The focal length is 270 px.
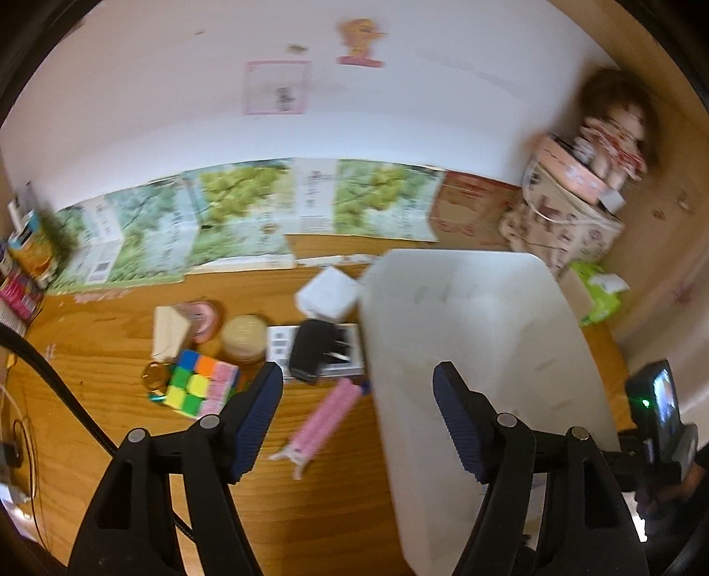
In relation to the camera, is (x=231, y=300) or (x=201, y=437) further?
(x=231, y=300)

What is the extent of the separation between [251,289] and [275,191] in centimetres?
14.4

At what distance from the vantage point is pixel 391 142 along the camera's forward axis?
32.0 centimetres

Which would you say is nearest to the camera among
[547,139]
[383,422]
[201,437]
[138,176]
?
[201,437]

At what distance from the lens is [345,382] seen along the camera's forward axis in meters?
0.24

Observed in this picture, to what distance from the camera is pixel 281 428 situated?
229 millimetres

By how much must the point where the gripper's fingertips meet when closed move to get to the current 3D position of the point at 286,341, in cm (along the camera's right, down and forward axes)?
(-6.7, 1.0, 12.6)

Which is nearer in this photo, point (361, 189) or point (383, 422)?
point (383, 422)

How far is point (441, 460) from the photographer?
226 millimetres

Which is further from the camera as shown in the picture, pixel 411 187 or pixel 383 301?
pixel 411 187

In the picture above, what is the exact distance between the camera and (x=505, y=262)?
0.29 meters

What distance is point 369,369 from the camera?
260 millimetres

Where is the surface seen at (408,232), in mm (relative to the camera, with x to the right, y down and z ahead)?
(82, -99, 412)

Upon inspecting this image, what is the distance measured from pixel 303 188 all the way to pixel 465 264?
240mm

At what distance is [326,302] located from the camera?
0.28 meters

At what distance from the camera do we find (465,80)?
0.25 m

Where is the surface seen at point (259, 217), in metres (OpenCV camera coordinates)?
(-0.146, -0.120, 0.386)

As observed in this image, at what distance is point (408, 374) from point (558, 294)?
211 millimetres

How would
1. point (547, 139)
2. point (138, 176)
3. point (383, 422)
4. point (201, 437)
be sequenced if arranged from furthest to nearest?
point (547, 139) → point (138, 176) → point (383, 422) → point (201, 437)

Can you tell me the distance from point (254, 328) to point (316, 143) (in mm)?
238

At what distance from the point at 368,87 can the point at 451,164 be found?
0.17 m

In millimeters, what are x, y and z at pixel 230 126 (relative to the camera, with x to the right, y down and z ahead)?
(-153, -206, 261)

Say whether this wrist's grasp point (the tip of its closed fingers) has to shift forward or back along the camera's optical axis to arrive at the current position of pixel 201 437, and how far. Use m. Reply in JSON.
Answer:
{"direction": "back", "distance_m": 0.067}

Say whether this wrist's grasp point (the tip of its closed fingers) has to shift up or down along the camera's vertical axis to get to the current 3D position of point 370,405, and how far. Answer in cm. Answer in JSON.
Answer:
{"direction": "down", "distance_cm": 7.3}

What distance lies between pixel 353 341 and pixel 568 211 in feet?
1.17

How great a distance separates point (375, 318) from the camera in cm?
22.0

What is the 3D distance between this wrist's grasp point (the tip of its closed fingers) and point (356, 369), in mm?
124
